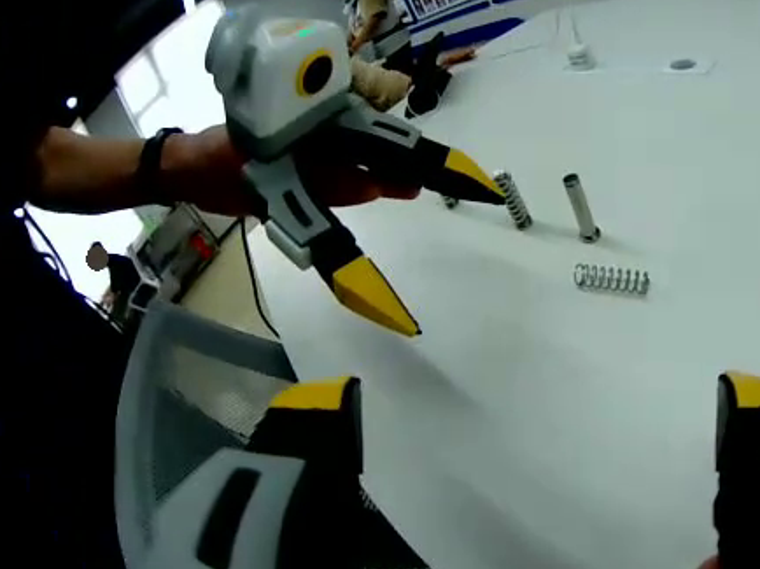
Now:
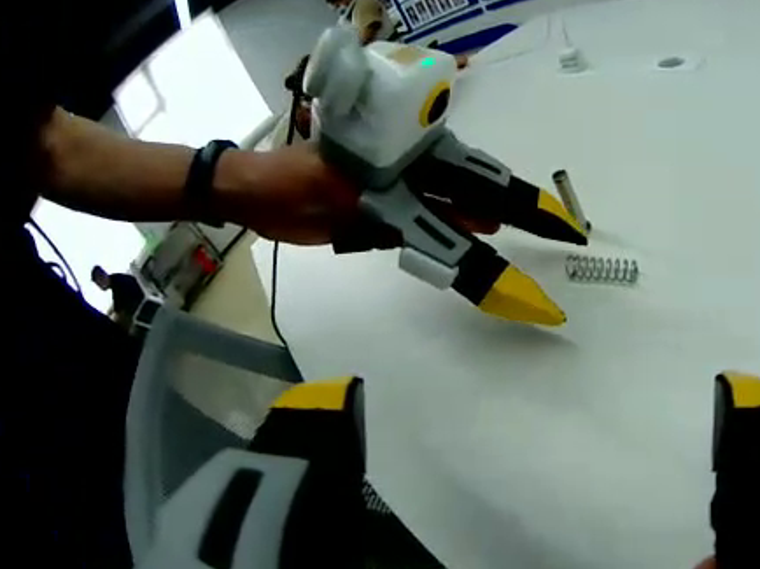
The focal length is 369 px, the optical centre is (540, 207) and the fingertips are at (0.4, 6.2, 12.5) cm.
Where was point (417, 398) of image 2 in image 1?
[415, 400]
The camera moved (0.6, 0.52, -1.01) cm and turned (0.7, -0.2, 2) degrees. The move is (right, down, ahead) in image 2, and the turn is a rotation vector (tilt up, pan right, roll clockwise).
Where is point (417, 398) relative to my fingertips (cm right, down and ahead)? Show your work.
Match in image 1: (415, 400)
Lens distortion: too large to triangulate
Depth by eye ≈ 22.7 cm
Right of the camera ≈ -8.8 cm
Down from the camera ≈ 13.6 cm
From the fingertips = (right, down, depth) − fingertips = (-8.8, 13.6, 22.7) − (0.4, 6.2, 12.5) = (-9.2, 7.4, 10.2) cm
Is that point where the fingertips would close? no
